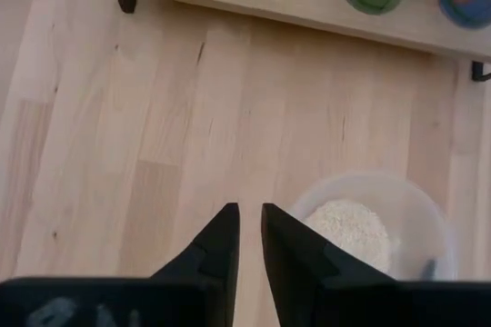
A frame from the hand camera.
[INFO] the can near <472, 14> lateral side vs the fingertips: Right
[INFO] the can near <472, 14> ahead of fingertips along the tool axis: 0.21 m
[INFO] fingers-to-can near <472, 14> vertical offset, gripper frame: 0.09 m up
